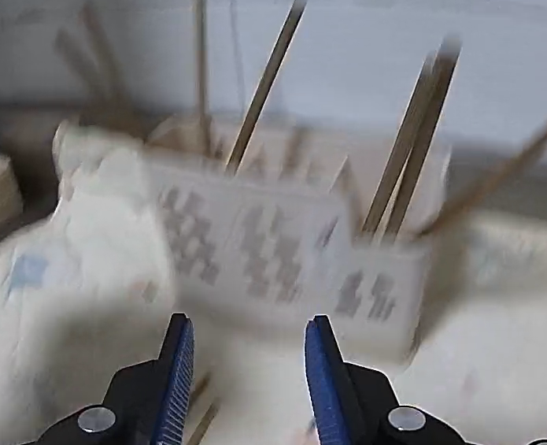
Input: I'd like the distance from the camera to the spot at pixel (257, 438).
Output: 0.282 meters.
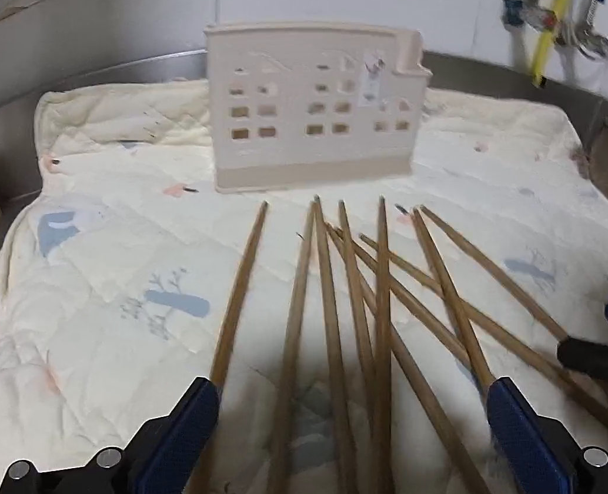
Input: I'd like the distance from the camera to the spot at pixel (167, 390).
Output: 0.164 meters.
